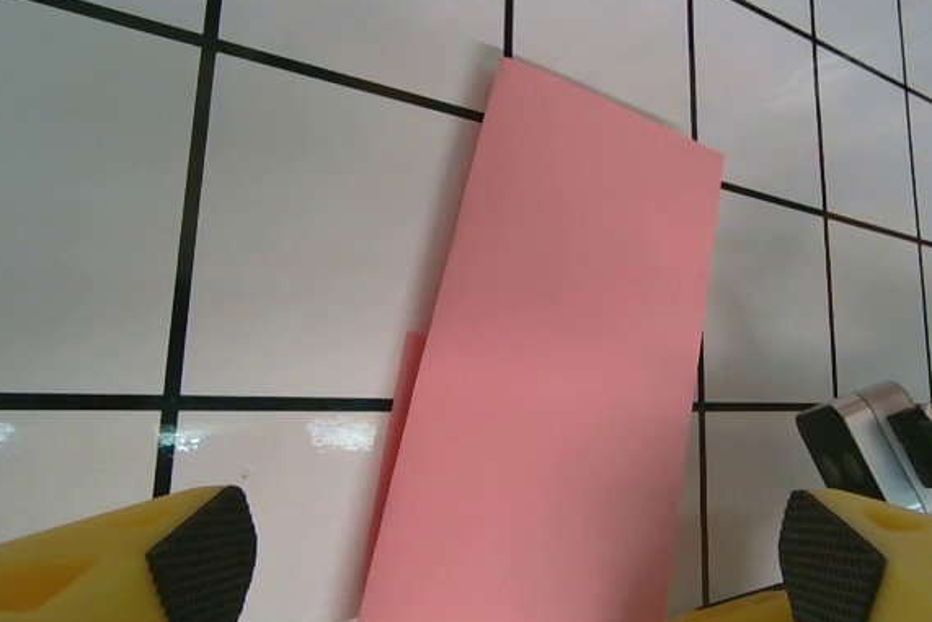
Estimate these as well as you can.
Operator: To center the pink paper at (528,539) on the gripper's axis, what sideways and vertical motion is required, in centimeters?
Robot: right 0.5, down 10.1
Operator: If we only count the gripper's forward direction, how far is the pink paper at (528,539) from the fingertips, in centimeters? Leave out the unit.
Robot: 8.7
